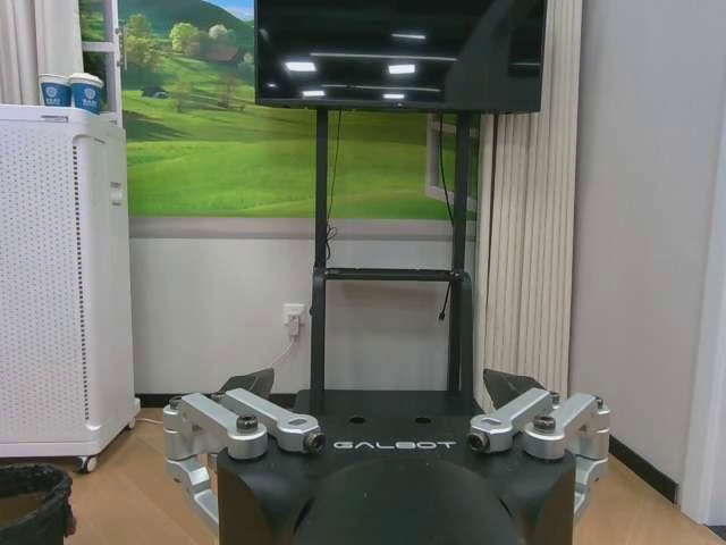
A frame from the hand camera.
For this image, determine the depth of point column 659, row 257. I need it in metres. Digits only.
1.30
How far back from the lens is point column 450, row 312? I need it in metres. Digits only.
1.72
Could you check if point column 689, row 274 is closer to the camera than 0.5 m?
No
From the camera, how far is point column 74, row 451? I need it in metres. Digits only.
1.31
